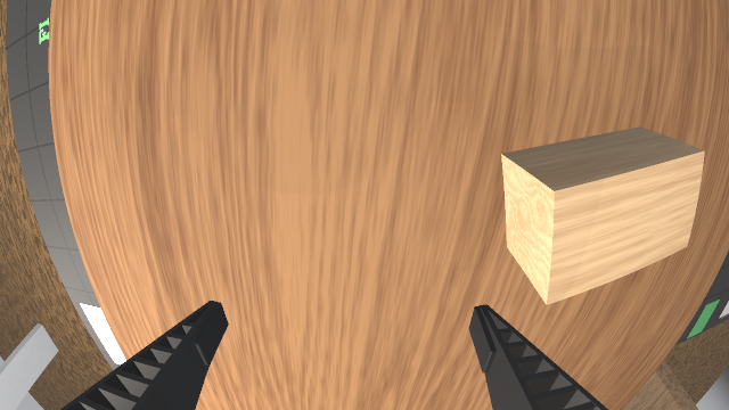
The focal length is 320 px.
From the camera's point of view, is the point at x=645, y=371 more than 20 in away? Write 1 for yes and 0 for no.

0

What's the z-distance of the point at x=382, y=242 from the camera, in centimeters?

Around 12.7 cm

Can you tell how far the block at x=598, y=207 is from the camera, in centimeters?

Around 7.8 cm

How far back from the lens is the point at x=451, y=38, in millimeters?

Around 96 mm

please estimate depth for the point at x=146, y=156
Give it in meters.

Around 0.112 m

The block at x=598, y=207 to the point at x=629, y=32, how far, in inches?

Around 3.3 in

